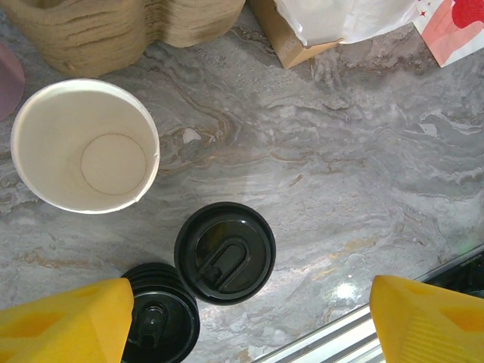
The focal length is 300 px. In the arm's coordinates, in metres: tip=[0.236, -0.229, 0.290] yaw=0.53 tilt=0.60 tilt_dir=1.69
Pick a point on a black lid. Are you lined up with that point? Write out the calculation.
Black lid: at (225, 243)
Spot straight below the gripper: (200, 242)
Gap right in the picture ≈ 0.021 m
Gap up in the picture ≈ -0.002 m
Picture right, in the arm's axes = (cos(yaw), sin(yaw)) = (cos(0.53), sin(0.53)) = (0.863, 0.506)
Picture up, in the arm's axes = (-sin(yaw), cos(yaw)) = (-0.506, 0.863)
Move = gap right × picture right + gap up × picture up = 0.021 × (0.863, 0.506) + (-0.002) × (-0.506, 0.863) = (0.019, 0.009) m
New position = tip + move = (0.236, -0.229) + (0.019, 0.009) = (0.255, -0.220) m
Distance to move = √(0.019² + 0.009²) = 0.021 m
Lined up (within 0.02 m)? 0.021 ≥ 0.02, so no
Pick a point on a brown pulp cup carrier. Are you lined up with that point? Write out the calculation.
Brown pulp cup carrier: at (86, 38)
Spot straight below the gripper: (200, 242)
Gap right in the picture ≈ -0.094 m
Gap up in the picture ≈ 0.163 m
Picture right, in the arm's axes = (cos(yaw), sin(yaw)) = (cos(0.53), sin(0.53)) = (0.863, 0.506)
Picture up, in the arm's axes = (-sin(yaw), cos(yaw)) = (-0.506, 0.863)
Move = gap right × picture right + gap up × picture up = -0.094 × (0.863, 0.506) + 0.163 × (-0.506, 0.863) = (-0.164, 0.093) m
New position = tip + move = (0.236, -0.229) + (-0.164, 0.093) = (0.072, -0.136) m
Distance to move = √((-0.164)² + 0.093²) = 0.189 m
Lined up (within 0.02 m)? 0.189 ≥ 0.02, so no
